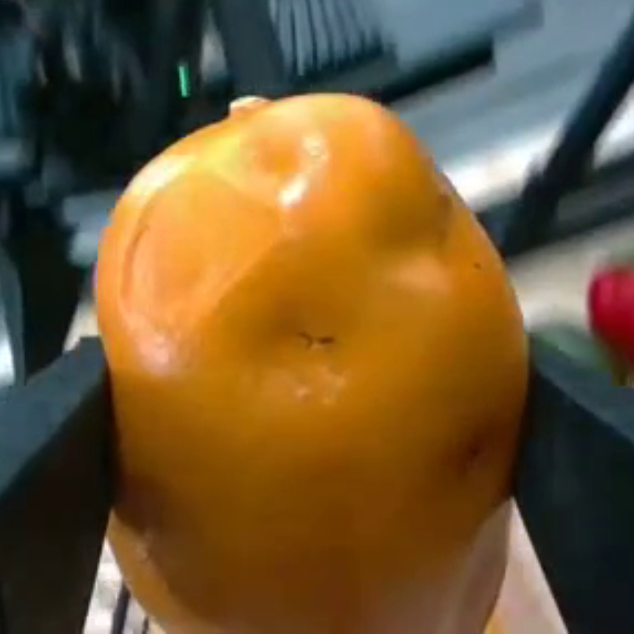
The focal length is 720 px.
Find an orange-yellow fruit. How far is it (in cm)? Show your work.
Pixel: (311, 313)
Edge pixels: (109, 364), (526, 364)
Size in the image = 526 - 109 = 417 px
Actual size: about 5.3 cm
Distance from the camera = focal length * actual size / size in the image = 720 * 5.3 / 417 = 9.2 cm
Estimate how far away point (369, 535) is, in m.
0.08
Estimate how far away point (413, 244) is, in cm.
8.8
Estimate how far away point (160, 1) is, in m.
0.29
